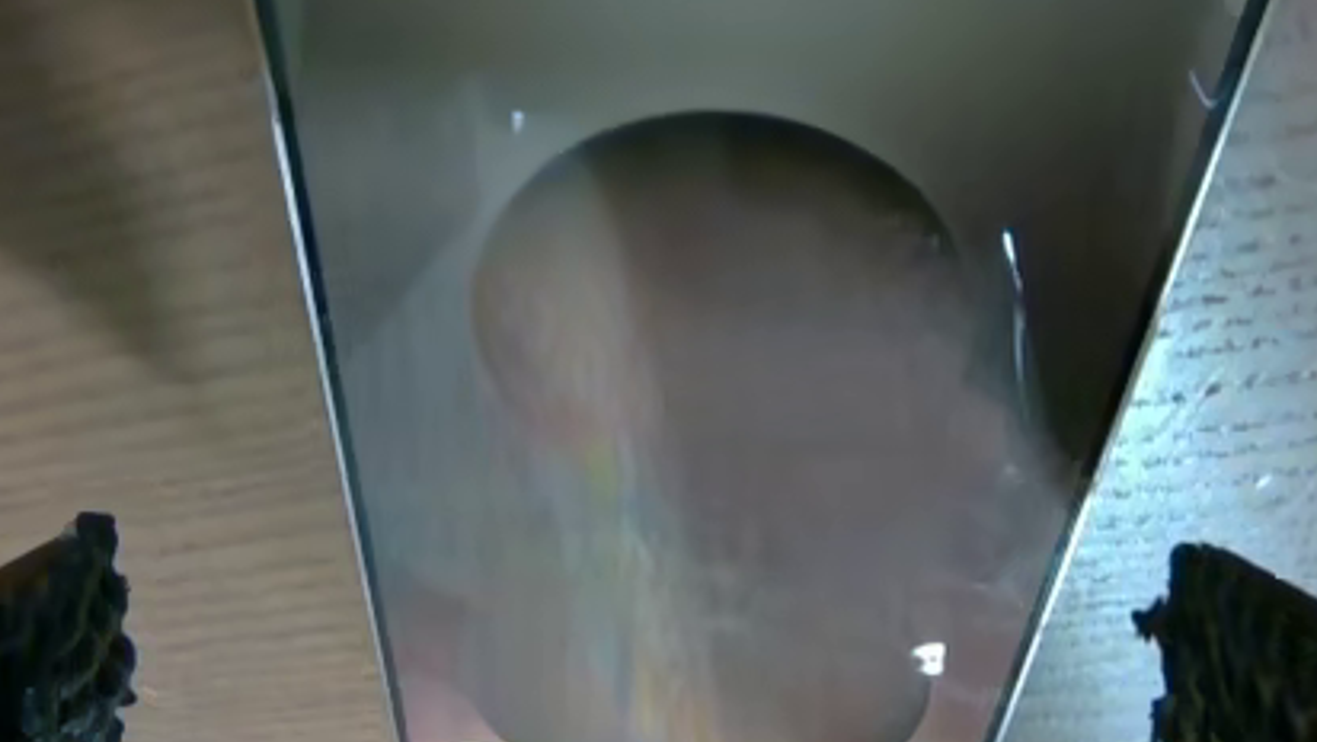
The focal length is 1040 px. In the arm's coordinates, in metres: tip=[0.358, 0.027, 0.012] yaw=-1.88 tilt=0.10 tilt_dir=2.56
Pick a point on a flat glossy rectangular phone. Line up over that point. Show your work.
Flat glossy rectangular phone: pixel (755, 299)
Spot straight below the gripper: (664, 475)
Gap right in the picture ≈ 0.009 m
Gap up in the picture ≈ 0.023 m
Picture right, in the arm's axes = (cos(yaw), sin(yaw)) = (cos(-1.88), sin(-1.88)) = (-0.304, -0.953)
Picture up, in the arm's axes = (-sin(yaw), cos(yaw)) = (0.953, -0.304)
Move = gap right × picture right + gap up × picture up = 0.009 × (-0.304, -0.953) + 0.023 × (0.953, -0.304) = (0.019, -0.016) m
Goal = tip + move = (0.358, 0.027) + (0.019, -0.016) = (0.377, 0.011) m
Distance to move = √(0.019² + (-0.016)²) = 0.025 m
Lined up to begin with (within 0.02 m)? 0.025 ≥ 0.02, so no
